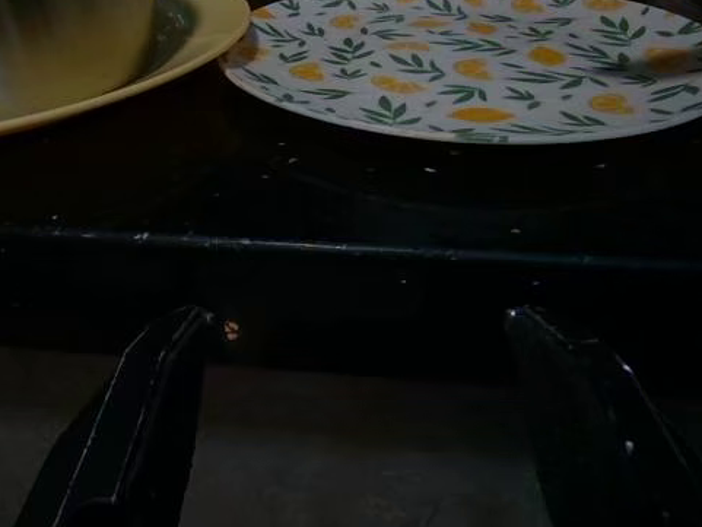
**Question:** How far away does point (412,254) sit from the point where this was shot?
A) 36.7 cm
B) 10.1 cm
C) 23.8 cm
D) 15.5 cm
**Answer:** D

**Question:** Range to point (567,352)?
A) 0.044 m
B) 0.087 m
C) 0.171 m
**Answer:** B

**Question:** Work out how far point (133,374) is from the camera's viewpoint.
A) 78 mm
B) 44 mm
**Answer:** A

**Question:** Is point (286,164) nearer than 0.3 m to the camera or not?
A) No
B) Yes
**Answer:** B

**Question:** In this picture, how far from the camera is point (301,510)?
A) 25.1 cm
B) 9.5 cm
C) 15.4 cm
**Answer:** A

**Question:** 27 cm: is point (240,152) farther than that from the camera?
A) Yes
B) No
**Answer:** B

